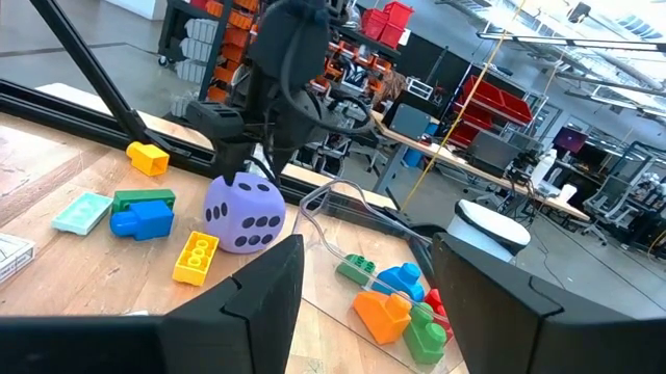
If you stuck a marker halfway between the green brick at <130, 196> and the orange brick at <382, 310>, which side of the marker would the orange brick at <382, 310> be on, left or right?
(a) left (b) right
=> b
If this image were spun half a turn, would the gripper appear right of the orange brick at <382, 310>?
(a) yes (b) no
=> a
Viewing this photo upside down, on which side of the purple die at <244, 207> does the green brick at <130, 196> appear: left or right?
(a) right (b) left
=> a
